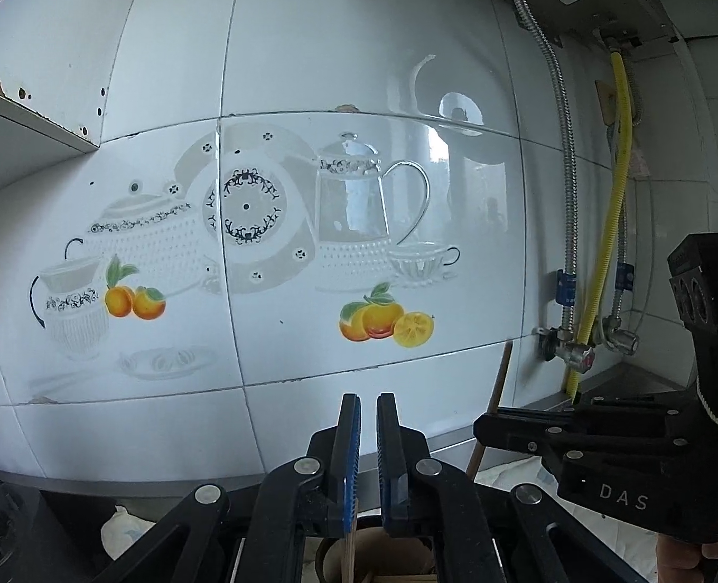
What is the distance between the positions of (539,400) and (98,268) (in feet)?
1.871

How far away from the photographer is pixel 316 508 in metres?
0.064

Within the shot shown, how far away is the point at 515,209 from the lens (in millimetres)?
344

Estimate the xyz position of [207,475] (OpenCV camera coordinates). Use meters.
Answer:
(-0.170, 0.198, 0.288)

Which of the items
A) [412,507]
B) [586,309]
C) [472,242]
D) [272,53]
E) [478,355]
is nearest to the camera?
[412,507]

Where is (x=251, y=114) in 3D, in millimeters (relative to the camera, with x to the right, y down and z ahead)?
(-97, -161, 251)

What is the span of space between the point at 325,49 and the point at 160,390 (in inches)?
14.51

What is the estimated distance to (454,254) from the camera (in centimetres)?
32.8

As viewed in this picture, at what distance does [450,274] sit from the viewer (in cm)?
33.1

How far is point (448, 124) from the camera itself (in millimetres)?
304

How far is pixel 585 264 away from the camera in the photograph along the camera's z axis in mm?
396

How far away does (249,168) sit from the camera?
0.259 metres

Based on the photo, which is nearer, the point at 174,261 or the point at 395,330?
the point at 174,261

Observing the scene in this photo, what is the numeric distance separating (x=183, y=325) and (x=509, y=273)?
1.153ft

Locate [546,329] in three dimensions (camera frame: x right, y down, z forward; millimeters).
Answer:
(251, 47, 382)

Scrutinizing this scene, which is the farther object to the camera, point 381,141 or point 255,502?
point 381,141

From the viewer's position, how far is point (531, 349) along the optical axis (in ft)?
1.266

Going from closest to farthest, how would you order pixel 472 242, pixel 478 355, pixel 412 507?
pixel 412 507
pixel 472 242
pixel 478 355

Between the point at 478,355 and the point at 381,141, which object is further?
the point at 478,355

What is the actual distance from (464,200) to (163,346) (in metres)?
0.332

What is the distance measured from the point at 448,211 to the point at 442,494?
0.296 m

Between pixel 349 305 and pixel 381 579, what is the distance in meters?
0.253

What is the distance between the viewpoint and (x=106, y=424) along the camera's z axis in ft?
0.809
